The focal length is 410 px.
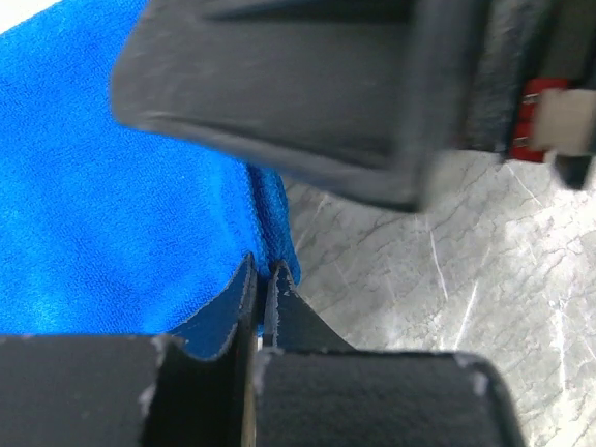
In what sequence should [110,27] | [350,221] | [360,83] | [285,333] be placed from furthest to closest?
[350,221] → [110,27] → [285,333] → [360,83]

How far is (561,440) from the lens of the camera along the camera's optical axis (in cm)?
19.6

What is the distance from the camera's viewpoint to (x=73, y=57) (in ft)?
0.479

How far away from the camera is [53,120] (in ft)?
0.495

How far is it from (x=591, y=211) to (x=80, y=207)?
0.214 m

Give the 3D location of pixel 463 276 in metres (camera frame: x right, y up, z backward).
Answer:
(0.073, -0.024, -0.181)

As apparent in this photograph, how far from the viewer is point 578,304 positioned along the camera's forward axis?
0.184 metres

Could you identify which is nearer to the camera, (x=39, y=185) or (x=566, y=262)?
(x=39, y=185)

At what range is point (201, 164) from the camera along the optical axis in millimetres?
155

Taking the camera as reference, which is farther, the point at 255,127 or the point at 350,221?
the point at 350,221

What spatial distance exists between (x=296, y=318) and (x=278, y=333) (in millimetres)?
10

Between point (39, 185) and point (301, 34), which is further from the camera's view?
point (39, 185)

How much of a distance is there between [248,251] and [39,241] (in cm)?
8.7

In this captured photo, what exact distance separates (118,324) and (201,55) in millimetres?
130

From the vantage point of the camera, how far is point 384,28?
0.054 meters

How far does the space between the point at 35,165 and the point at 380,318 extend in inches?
6.19

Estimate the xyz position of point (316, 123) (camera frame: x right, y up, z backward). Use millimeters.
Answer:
(3, 15, -61)

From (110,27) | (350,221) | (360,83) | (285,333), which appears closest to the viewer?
(360,83)

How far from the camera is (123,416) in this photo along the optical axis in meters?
0.030

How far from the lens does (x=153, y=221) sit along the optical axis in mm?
160

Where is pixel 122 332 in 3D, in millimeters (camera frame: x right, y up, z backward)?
(-72, -45, -165)

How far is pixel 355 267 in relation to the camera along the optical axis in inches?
7.06

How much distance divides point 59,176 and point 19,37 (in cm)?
5.2
